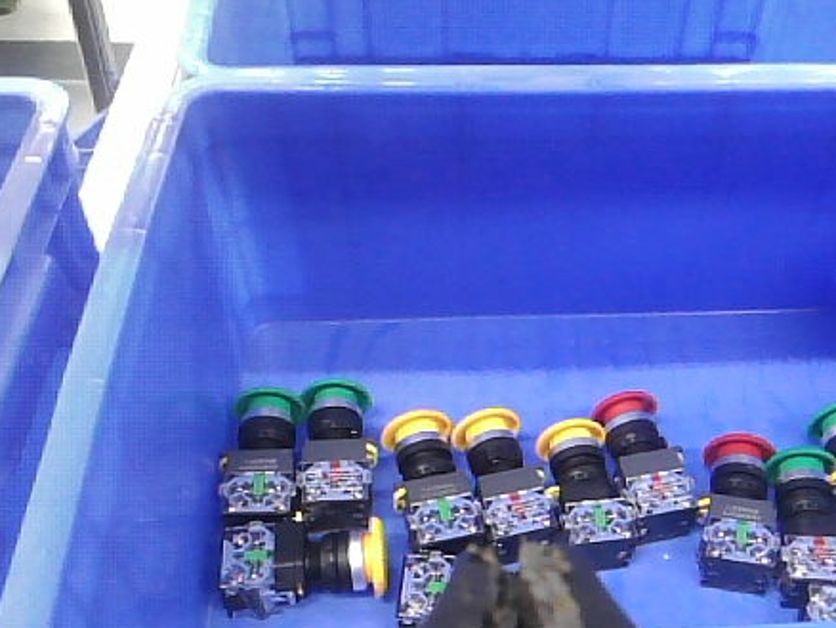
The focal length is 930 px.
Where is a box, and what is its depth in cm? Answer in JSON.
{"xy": [243, 25], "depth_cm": 59.1}
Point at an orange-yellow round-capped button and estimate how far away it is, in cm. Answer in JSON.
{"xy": [422, 420], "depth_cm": 49.1}
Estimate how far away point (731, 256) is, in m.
0.563
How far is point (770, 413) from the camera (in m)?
0.544
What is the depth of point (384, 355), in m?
0.560
